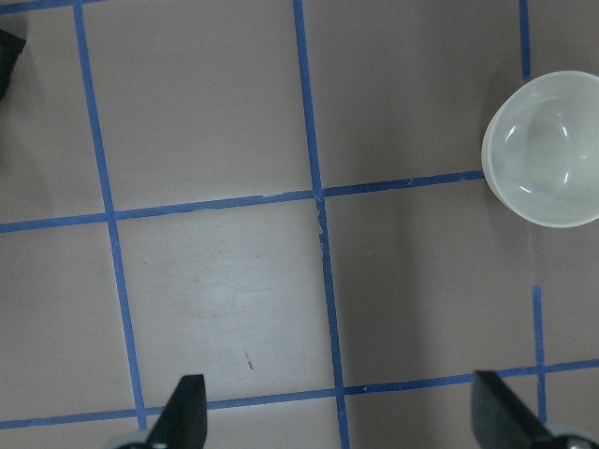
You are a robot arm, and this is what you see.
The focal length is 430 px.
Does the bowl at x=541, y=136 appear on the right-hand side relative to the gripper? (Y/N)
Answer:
Y.
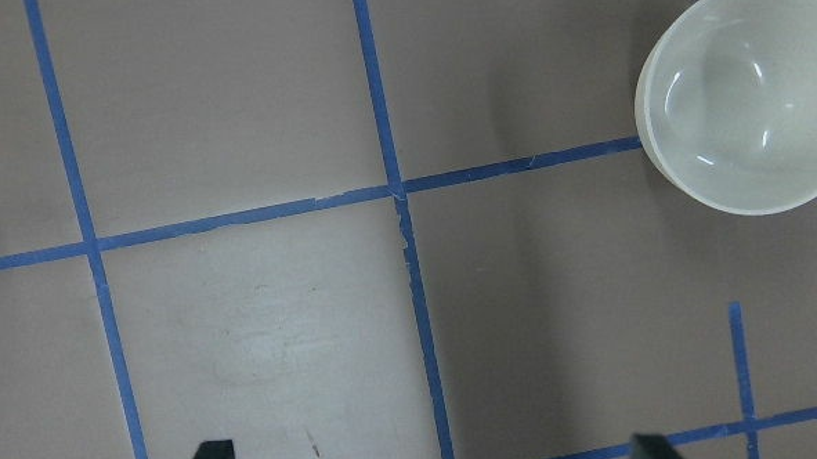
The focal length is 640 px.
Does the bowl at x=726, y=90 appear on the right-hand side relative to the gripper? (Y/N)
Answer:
Y.
